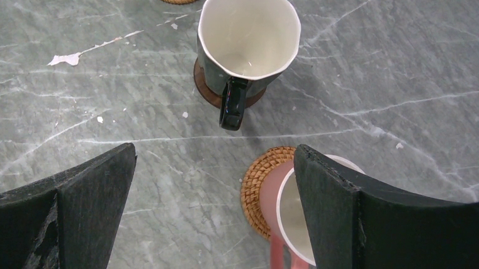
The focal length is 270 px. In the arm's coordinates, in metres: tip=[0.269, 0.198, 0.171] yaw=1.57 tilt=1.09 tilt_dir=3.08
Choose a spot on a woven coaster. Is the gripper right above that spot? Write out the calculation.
Woven coaster: pixel (277, 155)
Where the gripper would land: (204, 165)
Error right in the picture ≈ 0.084 m
Error up in the picture ≈ 0.011 m
Picture right, in the arm's axes = (cos(yaw), sin(yaw)) = (cos(1.57), sin(1.57)) = (0.001, 1.000)
Picture up, in the arm's axes = (-sin(yaw), cos(yaw)) = (-1.000, 0.001)
Move = error right × picture right + error up × picture up = 0.084 × (0.001, 1.000) + 0.011 × (-1.000, 0.001) = (-0.011, 0.084) m
New position = tip + move = (0.269, 0.198) + (-0.011, 0.084) = (0.258, 0.282) m
Length of the move = √((-0.011)² + 0.084²) = 0.085 m
Lined up (within 0.02 m)? 0.085 ≥ 0.02, so no
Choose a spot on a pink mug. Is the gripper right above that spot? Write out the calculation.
Pink mug: pixel (281, 181)
Where the gripper would land: (204, 165)
Error right in the picture ≈ 0.055 m
Error up in the picture ≈ -0.017 m
Picture right, in the arm's axes = (cos(yaw), sin(yaw)) = (cos(1.57), sin(1.57)) = (0.001, 1.000)
Picture up, in the arm's axes = (-sin(yaw), cos(yaw)) = (-1.000, 0.001)
Move = error right × picture right + error up × picture up = 0.055 × (0.001, 1.000) + (-0.017) × (-1.000, 0.001) = (0.017, 0.055) m
New position = tip + move = (0.269, 0.198) + (0.017, 0.055) = (0.286, 0.253) m
Length of the move = √(0.017² + 0.055²) = 0.058 m
Lined up (within 0.02 m)? 0.058 ≥ 0.02, so no
